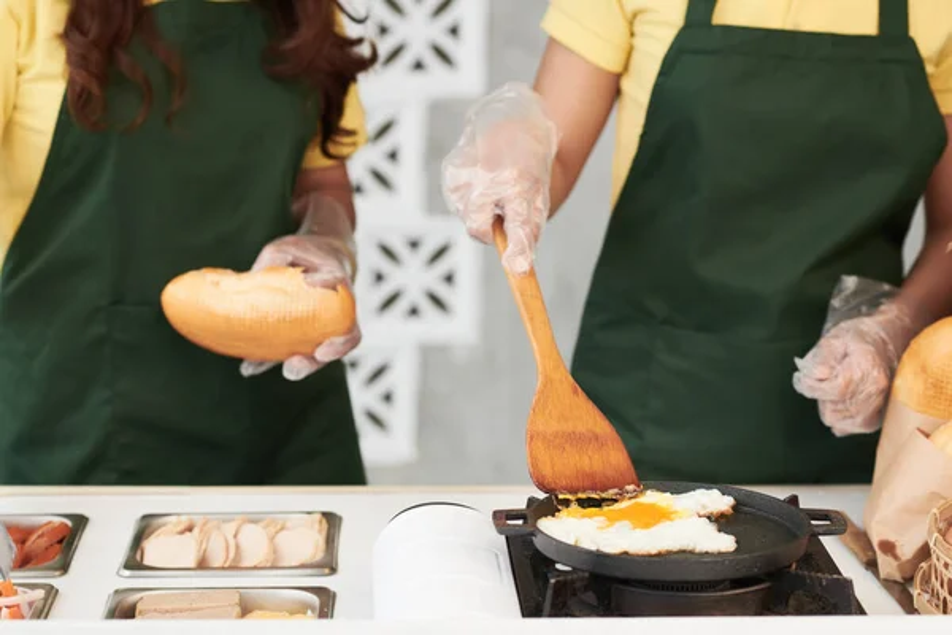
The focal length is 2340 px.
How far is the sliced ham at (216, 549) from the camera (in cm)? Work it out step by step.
Endpoints: (218, 526), (218, 568)
True span ≈ 4.1 cm
Apparent span = 568 - 526 = 42 px
Depth = focal length · true span / apparent span = 2340 · 4.1 / 42 = 228.4 cm
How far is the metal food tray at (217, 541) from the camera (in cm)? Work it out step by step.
Endpoints: (129, 545), (338, 543)
True span ≈ 20.1 cm
Apparent span = √((338 - 129)² + (545 - 543)²) = 209 px
Depth = focal length · true span / apparent span = 2340 · 20.1 / 209 = 225.0 cm
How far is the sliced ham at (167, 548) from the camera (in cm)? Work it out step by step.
Endpoints: (141, 550), (200, 550)
True span ≈ 5.7 cm
Apparent span = 200 - 141 = 59 px
Depth = focal length · true span / apparent span = 2340 · 5.7 / 59 = 226.1 cm
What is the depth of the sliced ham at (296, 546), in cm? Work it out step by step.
Endpoints: (273, 546), (325, 546)
True span ≈ 5.2 cm
Apparent span = 325 - 273 = 52 px
Depth = focal length · true span / apparent span = 2340 · 5.2 / 52 = 234.0 cm
